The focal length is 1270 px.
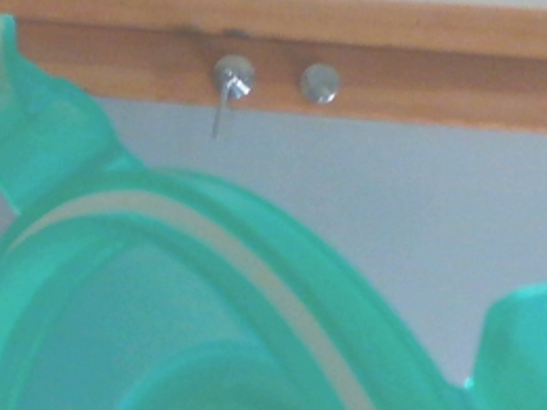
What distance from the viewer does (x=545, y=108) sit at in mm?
2583

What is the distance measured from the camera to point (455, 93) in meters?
2.567

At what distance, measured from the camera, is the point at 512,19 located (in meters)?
2.515

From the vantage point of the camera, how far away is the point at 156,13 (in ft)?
7.760

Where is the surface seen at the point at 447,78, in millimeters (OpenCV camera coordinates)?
(343, -250, 2570)

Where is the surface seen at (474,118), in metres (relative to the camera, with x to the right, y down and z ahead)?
(0.396, -0.170, 2.559)

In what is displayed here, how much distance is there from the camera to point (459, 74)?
257.4cm

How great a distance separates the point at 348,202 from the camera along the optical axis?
250.3 centimetres

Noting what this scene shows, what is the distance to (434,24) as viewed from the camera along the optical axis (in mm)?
2488

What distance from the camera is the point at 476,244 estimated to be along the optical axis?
8.243ft

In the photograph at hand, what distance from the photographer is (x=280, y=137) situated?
2506mm

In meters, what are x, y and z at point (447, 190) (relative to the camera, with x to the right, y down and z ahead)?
(0.339, -0.028, 2.522)
